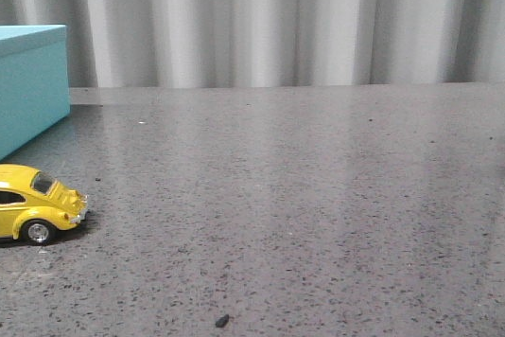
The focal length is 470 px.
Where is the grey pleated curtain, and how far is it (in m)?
(124, 29), 0.718 m
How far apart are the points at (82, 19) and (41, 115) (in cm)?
37.6
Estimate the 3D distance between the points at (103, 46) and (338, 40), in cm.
35.5
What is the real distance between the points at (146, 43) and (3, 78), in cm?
39.4
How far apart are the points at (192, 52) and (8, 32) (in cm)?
25.8
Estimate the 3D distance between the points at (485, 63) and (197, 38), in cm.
44.9
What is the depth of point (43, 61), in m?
0.488
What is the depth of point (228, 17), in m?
0.759
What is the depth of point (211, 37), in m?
0.738
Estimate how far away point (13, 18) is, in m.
0.777
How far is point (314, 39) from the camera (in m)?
0.746
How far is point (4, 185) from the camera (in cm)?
26.8
